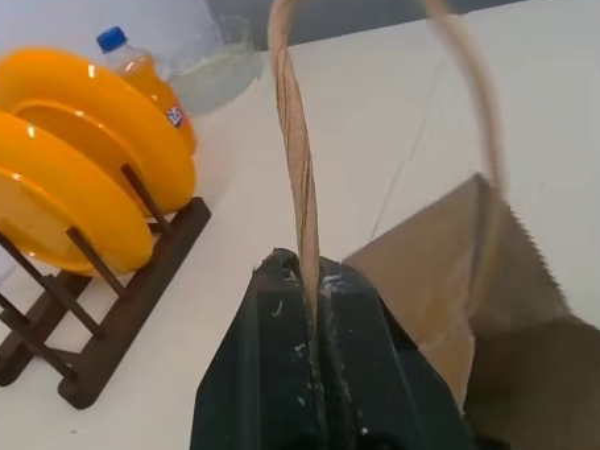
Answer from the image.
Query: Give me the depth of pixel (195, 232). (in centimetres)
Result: Approx. 46.3 centimetres
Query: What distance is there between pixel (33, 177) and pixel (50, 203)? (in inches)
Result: Approx. 0.9 inches
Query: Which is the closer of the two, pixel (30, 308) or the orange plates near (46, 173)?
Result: The orange plates near (46, 173)
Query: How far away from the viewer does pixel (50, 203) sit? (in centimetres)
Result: Approx. 33.6 centimetres
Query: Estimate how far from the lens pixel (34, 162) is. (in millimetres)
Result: Approx. 318 millimetres
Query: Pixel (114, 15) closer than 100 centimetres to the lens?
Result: Yes
